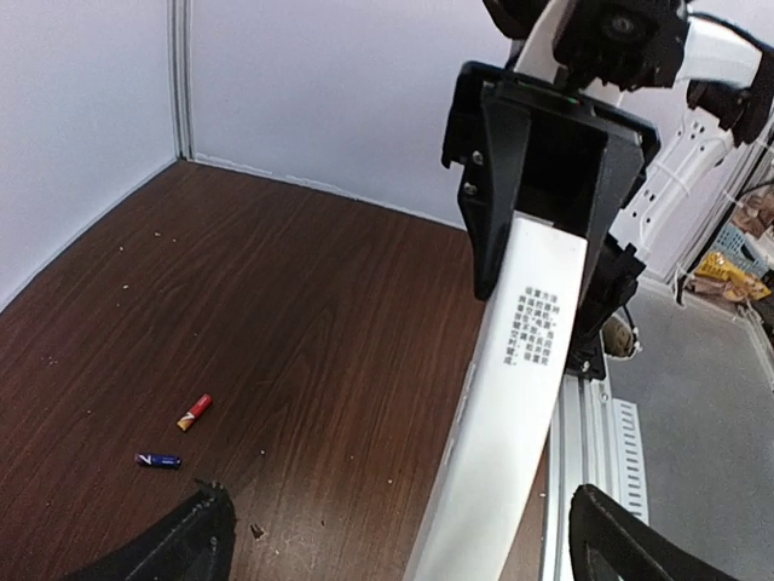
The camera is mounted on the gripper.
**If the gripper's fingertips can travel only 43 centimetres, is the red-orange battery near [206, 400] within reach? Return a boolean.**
True

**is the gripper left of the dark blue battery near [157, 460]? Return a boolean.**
False

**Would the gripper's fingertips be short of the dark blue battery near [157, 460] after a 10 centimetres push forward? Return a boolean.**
True

